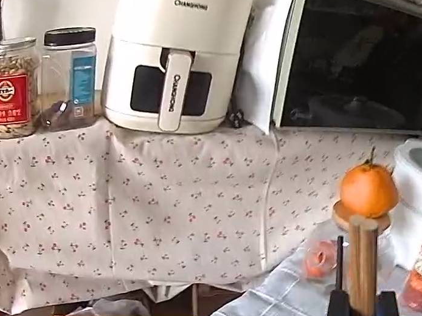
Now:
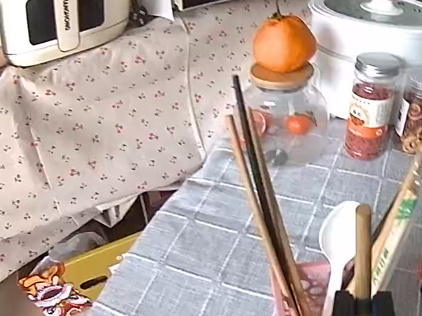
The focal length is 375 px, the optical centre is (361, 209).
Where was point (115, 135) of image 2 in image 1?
[187, 222]
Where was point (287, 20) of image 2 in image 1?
[377, 170]
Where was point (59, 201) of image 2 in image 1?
[116, 262]
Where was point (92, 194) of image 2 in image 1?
[149, 268]
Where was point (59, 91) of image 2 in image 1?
[146, 163]
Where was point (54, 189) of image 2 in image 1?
[115, 250]
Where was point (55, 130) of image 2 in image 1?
[131, 196]
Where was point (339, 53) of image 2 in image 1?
[416, 208]
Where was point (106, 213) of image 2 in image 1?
[156, 288]
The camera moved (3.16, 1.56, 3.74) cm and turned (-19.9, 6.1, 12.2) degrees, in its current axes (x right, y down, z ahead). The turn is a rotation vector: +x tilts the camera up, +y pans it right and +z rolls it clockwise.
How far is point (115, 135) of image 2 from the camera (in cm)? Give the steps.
Same point in image 1: (187, 222)
Lens distortion: too large to triangulate
Estimated depth ~ 52.5 cm
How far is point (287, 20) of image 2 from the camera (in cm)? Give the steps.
Same point in image 1: (377, 170)
Lens distortion: too large to triangulate
Estimated depth ~ 40.4 cm
